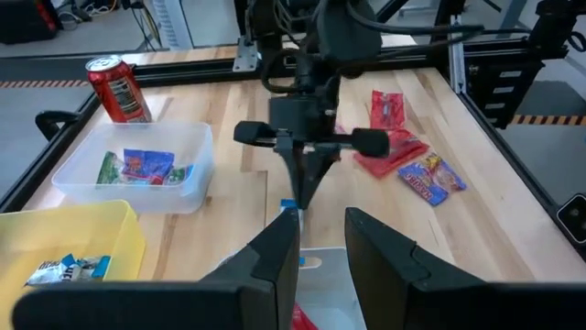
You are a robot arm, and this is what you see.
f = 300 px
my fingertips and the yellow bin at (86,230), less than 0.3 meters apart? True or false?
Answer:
False
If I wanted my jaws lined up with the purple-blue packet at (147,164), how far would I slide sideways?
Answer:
0.231 meters to the left
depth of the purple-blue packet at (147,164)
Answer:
0.440 meters
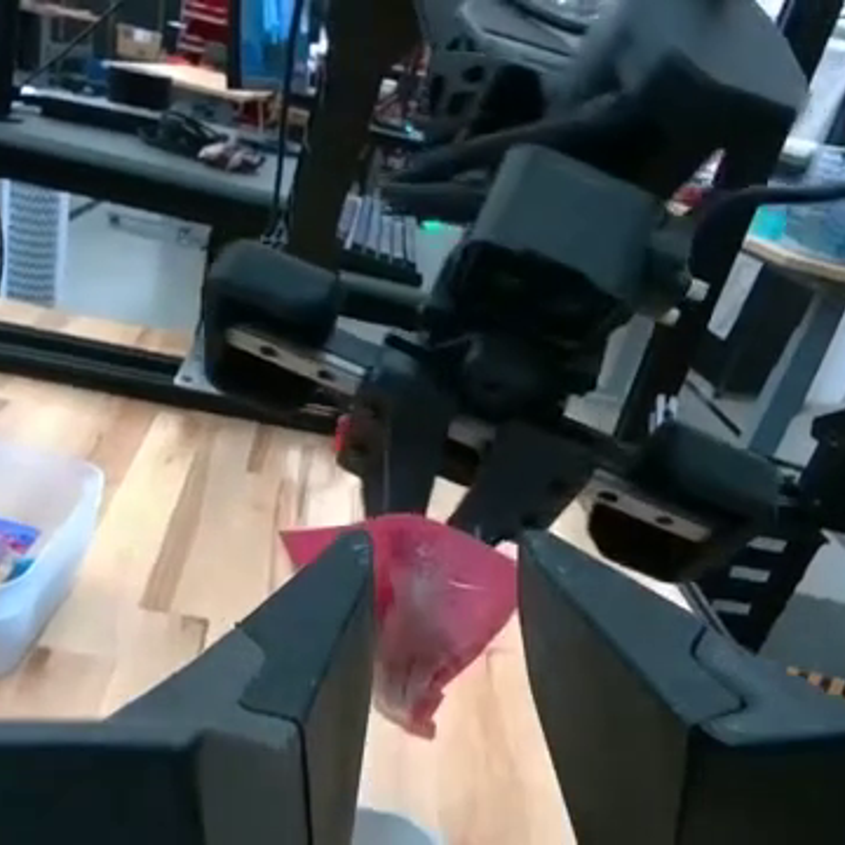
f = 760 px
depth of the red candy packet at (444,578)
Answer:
0.121 meters
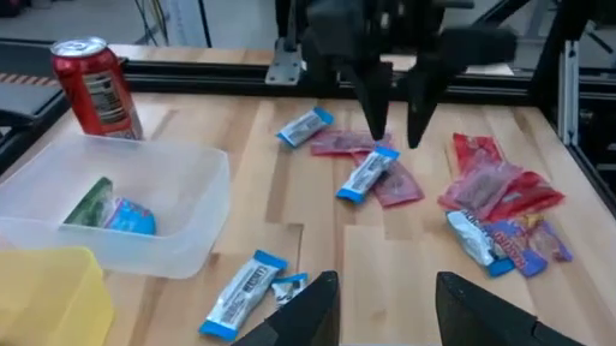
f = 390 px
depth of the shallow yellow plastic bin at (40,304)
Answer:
0.331 meters
